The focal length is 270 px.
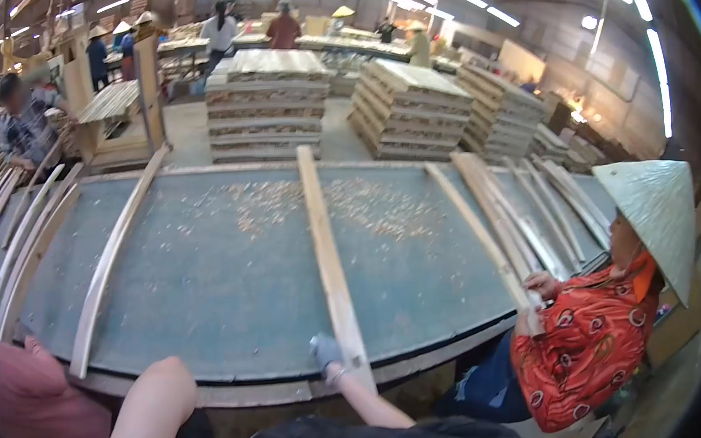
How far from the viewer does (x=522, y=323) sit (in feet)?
1.616

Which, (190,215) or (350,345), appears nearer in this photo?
(350,345)

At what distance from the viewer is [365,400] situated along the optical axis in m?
0.397

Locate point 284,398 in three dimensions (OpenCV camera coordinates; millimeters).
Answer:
(-141, 410, 490)

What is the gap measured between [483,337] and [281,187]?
90.9cm

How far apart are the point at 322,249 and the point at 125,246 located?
0.657m

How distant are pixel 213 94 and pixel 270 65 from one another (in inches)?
19.75

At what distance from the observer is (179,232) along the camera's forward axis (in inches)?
29.07

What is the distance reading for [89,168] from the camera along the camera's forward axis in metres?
1.292

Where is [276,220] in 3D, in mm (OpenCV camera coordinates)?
(-249, 6, 870)

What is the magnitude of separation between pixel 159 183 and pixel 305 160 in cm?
61.1

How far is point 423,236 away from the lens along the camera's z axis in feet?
3.120

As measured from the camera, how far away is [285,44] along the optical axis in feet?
9.165

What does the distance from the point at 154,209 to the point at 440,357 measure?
3.433ft

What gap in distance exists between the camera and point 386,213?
0.998 m

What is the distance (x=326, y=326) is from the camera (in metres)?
0.634

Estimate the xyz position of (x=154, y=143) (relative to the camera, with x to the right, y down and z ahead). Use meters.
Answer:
(-1.561, -0.586, 1.639)

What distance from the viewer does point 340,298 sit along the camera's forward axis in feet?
2.202

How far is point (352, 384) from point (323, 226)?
500mm
